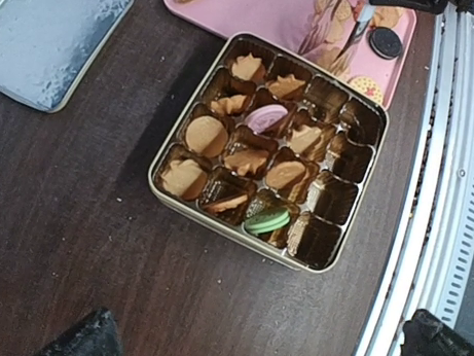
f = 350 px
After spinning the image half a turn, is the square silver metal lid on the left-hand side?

no

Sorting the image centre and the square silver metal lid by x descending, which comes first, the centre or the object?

the centre

